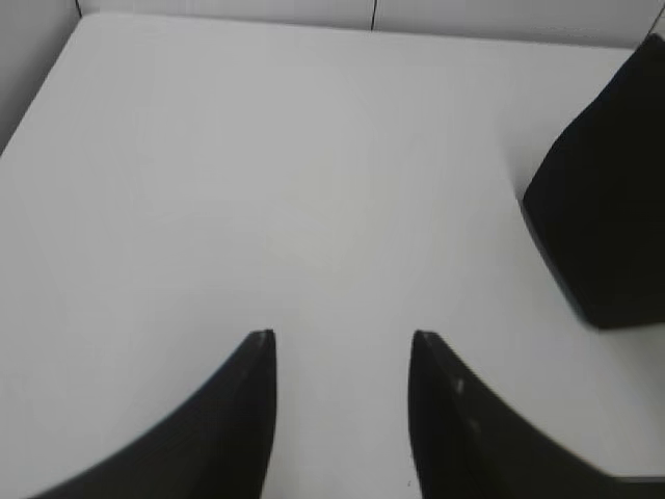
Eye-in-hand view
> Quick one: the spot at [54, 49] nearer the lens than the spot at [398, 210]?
no
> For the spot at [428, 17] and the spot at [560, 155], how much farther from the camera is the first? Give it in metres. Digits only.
0.228
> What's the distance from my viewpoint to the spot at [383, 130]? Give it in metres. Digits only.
0.557
